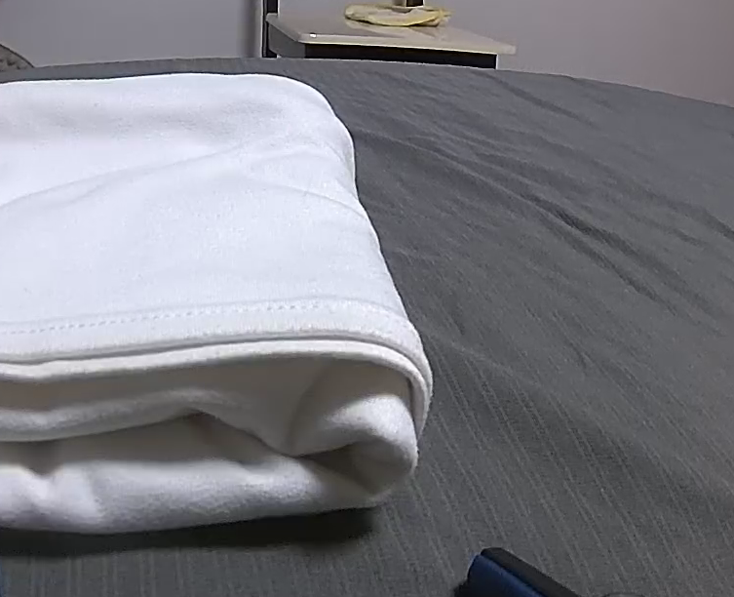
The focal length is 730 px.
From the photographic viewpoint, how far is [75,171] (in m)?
0.17

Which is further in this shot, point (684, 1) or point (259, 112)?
point (684, 1)

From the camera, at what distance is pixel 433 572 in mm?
128

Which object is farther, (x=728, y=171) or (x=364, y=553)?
(x=728, y=171)

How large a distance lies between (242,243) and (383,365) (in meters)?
0.04

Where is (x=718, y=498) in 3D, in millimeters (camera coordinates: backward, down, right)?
(-169, 49, 95)

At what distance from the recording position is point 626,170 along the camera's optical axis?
42.8cm

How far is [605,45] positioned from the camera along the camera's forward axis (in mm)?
1958

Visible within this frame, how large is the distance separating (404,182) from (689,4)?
7.007 ft

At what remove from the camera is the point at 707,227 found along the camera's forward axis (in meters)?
0.36

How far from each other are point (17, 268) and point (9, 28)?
1615 mm

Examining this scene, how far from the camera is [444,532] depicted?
0.14 metres

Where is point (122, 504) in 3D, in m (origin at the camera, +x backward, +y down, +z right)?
(-0.112, 0.034, -0.040)

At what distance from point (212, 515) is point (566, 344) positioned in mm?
146

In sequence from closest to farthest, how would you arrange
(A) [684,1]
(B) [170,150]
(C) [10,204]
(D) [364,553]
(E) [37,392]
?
(E) [37,392]
(D) [364,553]
(C) [10,204]
(B) [170,150]
(A) [684,1]

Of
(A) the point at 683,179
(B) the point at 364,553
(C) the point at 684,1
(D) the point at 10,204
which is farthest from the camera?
(C) the point at 684,1

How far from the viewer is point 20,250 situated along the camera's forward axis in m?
0.14

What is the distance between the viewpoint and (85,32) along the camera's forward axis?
150.5cm

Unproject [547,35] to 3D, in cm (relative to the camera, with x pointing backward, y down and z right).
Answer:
(-188.6, -73.3, 52.0)

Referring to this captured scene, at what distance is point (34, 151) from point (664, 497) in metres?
0.19

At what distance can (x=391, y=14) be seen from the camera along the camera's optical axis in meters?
1.49

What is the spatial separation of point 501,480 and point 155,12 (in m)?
1.64

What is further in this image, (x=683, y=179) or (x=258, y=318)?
(x=683, y=179)
